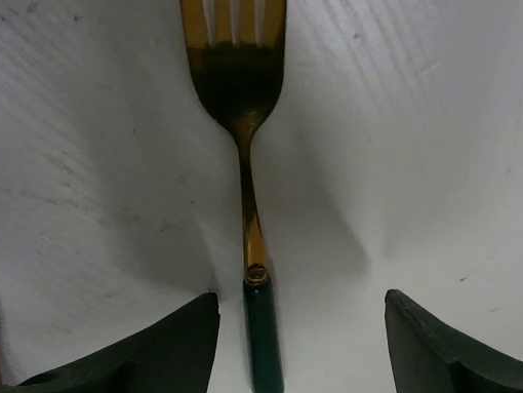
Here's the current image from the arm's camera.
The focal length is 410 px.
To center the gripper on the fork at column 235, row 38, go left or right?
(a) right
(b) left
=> b
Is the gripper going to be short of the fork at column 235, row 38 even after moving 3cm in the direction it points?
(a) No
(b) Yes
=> a
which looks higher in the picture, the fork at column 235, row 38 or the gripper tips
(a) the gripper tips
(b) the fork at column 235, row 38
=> b
